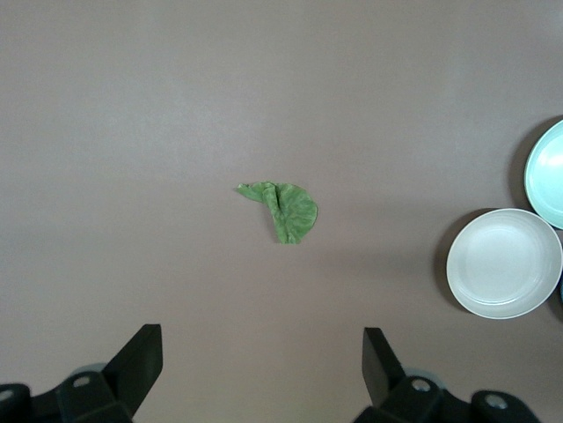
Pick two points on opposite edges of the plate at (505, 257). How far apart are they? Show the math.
Actual span ≈ 19.7 cm
Opposite edges: (504, 209), (504, 318)
Span in the image = 318 - 209 = 109 px
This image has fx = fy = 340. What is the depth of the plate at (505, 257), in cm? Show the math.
Distance = focal length × actual span / span in the image = 340 × 19.7 / 109 = 61.4 cm
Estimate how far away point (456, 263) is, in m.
0.60
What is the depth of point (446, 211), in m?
0.60
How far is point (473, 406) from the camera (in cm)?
9.7
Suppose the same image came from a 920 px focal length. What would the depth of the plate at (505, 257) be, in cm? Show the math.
Distance = focal length × actual span / span in the image = 920 × 19.7 / 109 = 166.3 cm
